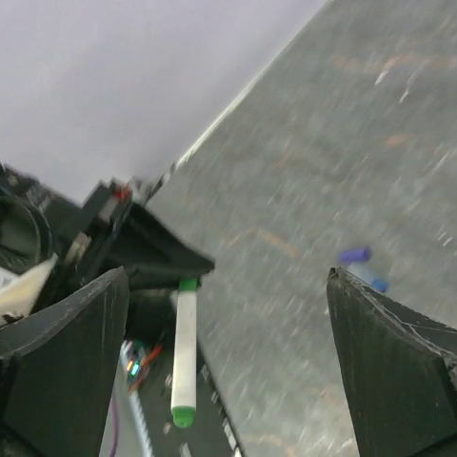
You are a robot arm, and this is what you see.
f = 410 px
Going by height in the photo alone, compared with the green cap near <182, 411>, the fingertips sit higher.
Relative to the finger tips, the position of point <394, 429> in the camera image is lower.
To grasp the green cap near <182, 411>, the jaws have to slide left.
